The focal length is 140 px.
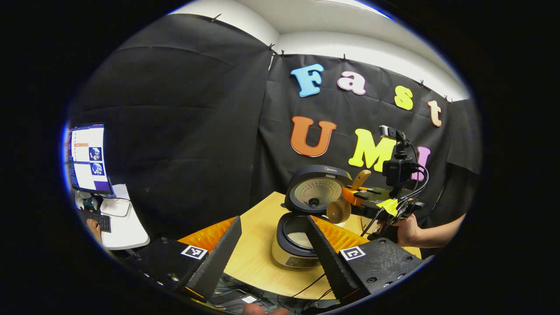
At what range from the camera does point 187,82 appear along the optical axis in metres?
0.495

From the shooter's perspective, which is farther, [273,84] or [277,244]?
[273,84]

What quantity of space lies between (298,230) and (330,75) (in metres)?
1.176

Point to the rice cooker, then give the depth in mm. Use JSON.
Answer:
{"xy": [297, 238], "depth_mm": 477}

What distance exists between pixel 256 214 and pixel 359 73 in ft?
4.309

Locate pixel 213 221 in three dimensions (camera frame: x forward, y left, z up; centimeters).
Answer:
(87.8, 50.0, -53.0)

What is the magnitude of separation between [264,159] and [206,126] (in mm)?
525

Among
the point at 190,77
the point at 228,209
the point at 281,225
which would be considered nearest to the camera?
the point at 281,225

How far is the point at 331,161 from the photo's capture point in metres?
0.928

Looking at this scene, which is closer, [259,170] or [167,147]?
[167,147]

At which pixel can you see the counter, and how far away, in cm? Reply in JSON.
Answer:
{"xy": [258, 258], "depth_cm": 35.8}

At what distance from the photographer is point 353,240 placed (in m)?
0.083

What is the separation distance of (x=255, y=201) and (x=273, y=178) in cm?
29.0

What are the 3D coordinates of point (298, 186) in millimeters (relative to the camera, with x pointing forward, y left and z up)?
(429, -59, -97)

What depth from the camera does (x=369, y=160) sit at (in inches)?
32.96

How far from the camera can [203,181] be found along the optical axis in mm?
768

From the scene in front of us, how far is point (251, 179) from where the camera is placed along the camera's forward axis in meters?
1.085

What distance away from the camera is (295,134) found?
0.989 meters

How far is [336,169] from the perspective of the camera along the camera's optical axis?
14.78 inches
